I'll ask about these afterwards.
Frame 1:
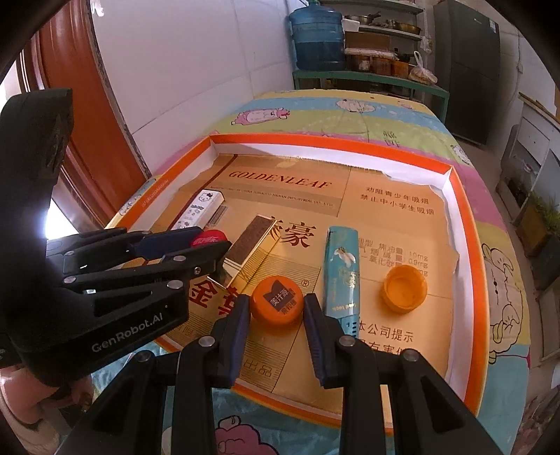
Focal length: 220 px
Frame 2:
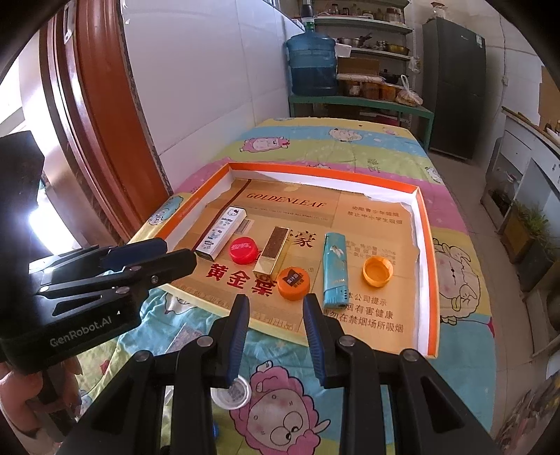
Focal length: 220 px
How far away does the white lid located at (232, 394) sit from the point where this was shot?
It's roughly 13.7 cm from the lens.
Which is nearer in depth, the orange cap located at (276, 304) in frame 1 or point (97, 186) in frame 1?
The orange cap located at (276, 304) in frame 1 is closest.
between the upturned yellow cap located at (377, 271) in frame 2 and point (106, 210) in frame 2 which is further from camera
Point (106, 210) in frame 2 is the more distant one.
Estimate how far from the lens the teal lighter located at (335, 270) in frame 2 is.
It's about 19.1 cm away.
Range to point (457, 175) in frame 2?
The depth is 127.0 cm.
